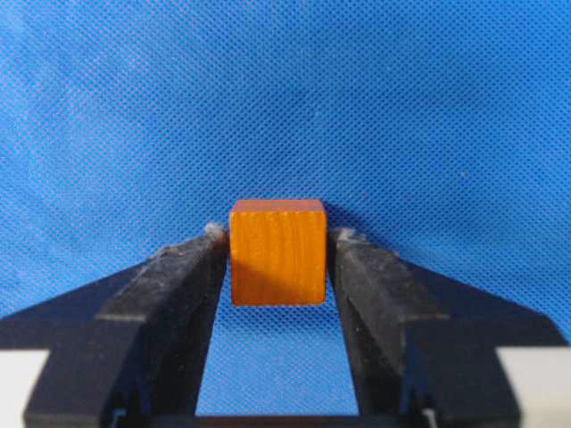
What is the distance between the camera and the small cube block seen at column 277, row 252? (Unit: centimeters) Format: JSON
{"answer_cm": 16.4}
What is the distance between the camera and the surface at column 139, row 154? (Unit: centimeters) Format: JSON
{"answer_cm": 16.8}
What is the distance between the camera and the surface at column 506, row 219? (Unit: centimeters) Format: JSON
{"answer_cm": 17.4}
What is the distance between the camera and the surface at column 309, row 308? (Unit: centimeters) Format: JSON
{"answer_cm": 17.6}
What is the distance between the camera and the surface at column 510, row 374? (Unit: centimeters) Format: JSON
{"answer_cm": 7.3}
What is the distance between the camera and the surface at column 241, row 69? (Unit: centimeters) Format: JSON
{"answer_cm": 16.5}
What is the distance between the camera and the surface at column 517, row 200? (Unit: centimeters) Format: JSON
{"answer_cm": 17.3}
